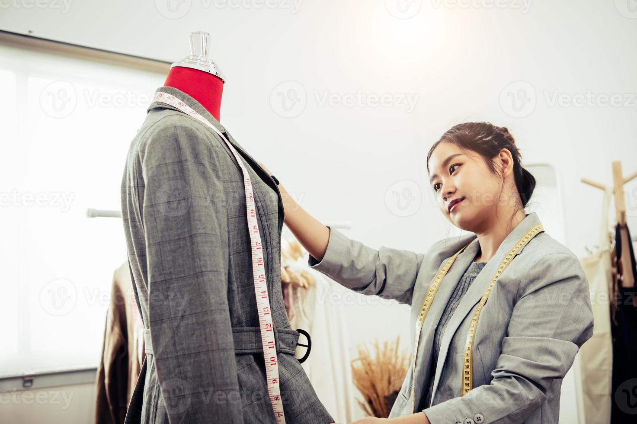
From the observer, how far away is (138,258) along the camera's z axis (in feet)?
2.98

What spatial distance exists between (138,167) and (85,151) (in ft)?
5.55

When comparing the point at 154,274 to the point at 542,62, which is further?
the point at 542,62

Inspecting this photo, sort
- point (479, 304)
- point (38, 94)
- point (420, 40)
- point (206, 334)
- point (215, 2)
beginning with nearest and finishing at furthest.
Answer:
point (206, 334), point (479, 304), point (38, 94), point (215, 2), point (420, 40)

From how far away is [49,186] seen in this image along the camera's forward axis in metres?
2.26

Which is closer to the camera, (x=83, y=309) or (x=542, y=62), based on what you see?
(x=83, y=309)

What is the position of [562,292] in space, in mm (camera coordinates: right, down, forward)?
(623, 206, 1215)

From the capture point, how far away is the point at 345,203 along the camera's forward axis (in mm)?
2982

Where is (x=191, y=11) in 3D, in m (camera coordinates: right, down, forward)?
(-0.70, -1.09, 2.61)

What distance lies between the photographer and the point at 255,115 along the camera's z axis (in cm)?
274

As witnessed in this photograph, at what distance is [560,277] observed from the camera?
48.1 inches

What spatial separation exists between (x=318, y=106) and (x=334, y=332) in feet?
5.30

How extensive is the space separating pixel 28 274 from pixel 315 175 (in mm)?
1584

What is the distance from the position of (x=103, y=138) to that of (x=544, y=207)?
87.3 inches

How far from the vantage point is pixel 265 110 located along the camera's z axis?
277 centimetres

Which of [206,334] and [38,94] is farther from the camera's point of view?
[38,94]

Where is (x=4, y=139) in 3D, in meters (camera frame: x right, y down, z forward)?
(-1.43, -0.33, 2.17)

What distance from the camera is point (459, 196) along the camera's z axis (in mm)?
1406

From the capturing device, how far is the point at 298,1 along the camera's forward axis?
2949mm

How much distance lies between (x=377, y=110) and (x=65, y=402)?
2381mm

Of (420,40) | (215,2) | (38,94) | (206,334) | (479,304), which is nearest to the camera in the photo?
(206,334)

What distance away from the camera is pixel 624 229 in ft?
7.34

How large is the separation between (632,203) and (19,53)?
3288 mm
